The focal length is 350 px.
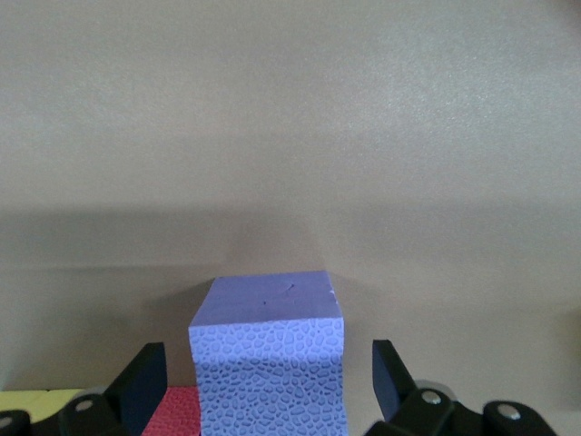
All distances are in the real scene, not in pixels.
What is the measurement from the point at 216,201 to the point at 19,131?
104mm

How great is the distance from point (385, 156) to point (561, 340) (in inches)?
5.85

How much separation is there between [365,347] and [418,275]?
50 millimetres

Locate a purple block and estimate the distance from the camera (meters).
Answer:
(268,362), 0.131 meters

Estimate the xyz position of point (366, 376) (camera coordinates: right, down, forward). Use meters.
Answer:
(0.042, 0.090, 0.200)

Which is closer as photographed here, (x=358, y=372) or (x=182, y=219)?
(x=182, y=219)

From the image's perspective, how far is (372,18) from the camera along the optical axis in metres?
0.170

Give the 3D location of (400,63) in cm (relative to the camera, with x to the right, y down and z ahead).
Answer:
(5.4, -7.8, 17.3)

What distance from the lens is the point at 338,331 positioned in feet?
0.425

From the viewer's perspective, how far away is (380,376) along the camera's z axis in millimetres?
134

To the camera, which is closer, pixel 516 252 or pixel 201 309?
pixel 201 309

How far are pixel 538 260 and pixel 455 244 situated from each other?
49mm

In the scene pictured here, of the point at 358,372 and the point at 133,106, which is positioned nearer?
the point at 133,106

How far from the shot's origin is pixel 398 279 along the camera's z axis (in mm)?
191

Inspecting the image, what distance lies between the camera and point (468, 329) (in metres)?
0.197

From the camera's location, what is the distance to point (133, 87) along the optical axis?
171mm

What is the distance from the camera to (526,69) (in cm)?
17.6

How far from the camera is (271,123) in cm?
17.5
